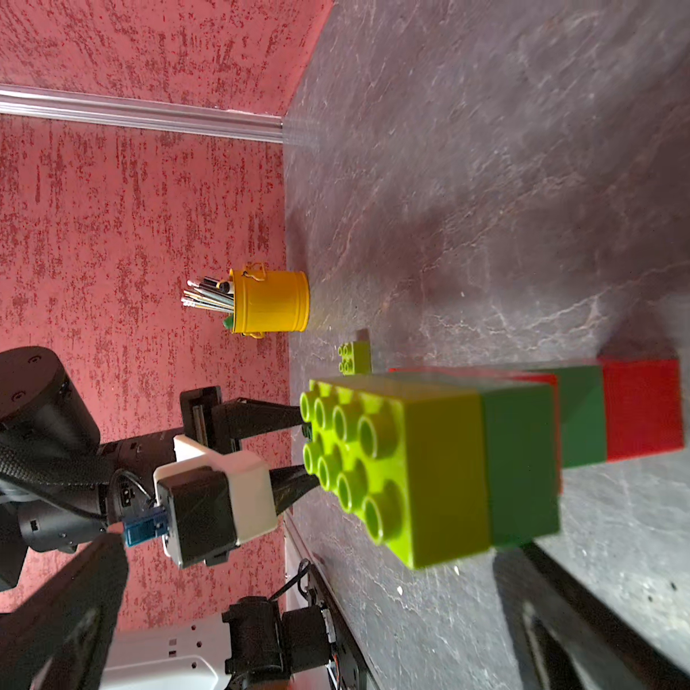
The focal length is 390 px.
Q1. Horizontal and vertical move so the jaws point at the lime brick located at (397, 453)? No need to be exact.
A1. The horizontal and vertical correction to target the lime brick located at (397, 453) is 2 centimeters right and 3 centimeters up.

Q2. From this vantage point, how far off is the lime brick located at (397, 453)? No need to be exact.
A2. The range from the camera to the lime brick located at (397, 453) is 8 centimeters.

